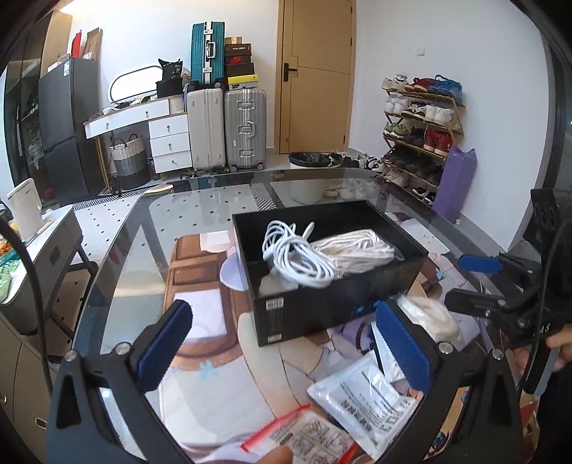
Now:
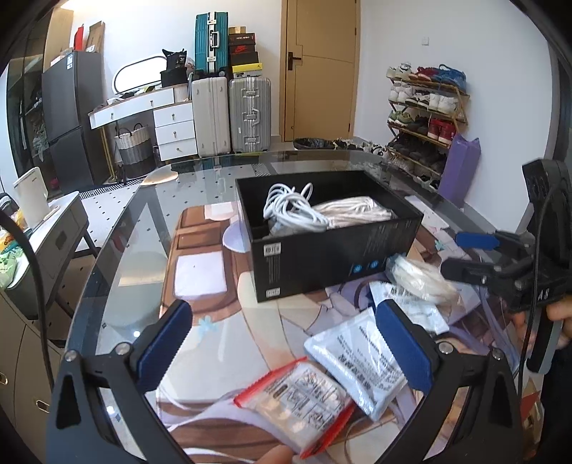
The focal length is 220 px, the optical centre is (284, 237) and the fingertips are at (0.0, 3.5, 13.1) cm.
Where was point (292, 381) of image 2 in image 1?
[297, 429]
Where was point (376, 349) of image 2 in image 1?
[378, 392]
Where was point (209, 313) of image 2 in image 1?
[210, 358]
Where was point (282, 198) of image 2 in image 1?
[284, 241]
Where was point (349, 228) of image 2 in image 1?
[354, 277]
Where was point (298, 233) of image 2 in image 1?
[302, 289]
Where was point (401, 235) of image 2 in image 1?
[405, 274]
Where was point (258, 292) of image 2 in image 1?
[259, 336]
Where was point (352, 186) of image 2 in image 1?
[353, 218]
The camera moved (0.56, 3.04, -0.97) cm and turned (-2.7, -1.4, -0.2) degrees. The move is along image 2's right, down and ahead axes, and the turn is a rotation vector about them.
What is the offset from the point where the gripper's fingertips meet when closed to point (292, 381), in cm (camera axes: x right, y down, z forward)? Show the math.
Same point in image 1: (297, 429)
Lens distortion: too large to triangulate
Depth by eye: about 12.0 cm
Right of the camera: about 0.5 cm
Down from the camera: about 9.3 cm
Offset = (right, down, depth) - fingertips = (0.5, 9.3, 12.0) - (0.0, 3.5, 13.1) = (0.5, 5.8, -1.1) cm
Would the fingertips close on that exact spot? no
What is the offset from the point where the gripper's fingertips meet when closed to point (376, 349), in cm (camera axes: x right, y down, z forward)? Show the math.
Same point in image 1: (378, 392)
Lens distortion: too large to triangulate
Depth by eye: about 14.4 cm
Right of the camera: about 7.1 cm
Down from the camera: about 8.7 cm
Offset = (right, down, depth) - fingertips = (7.1, 8.7, 14.4) - (0.0, 3.5, 13.1) = (7.1, 5.2, 1.3) cm
Would the fingertips close on that exact spot? no
